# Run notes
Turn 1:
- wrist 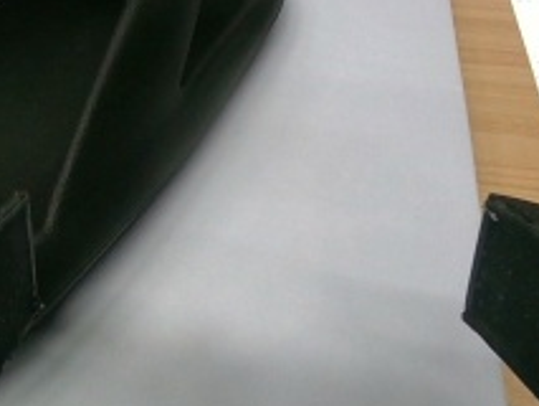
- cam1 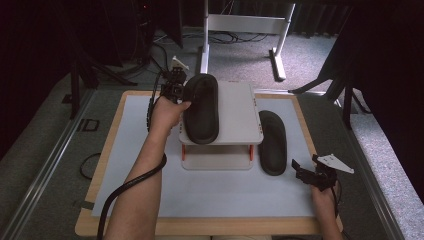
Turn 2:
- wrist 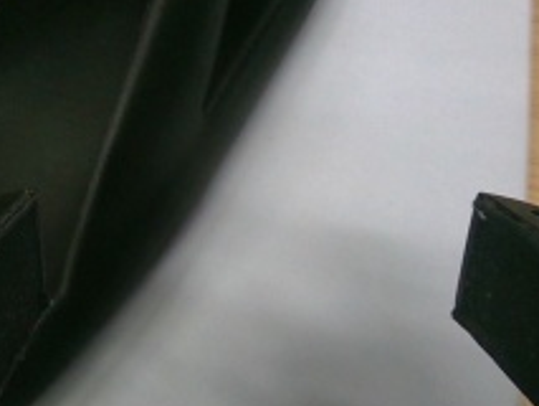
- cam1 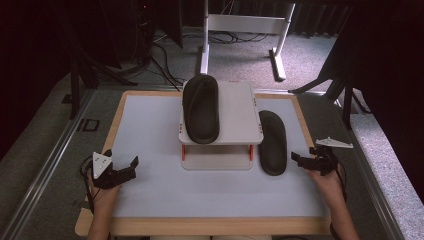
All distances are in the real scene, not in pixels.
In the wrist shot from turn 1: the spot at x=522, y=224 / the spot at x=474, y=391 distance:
6.2 cm
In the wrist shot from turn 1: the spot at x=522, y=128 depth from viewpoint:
23.9 cm
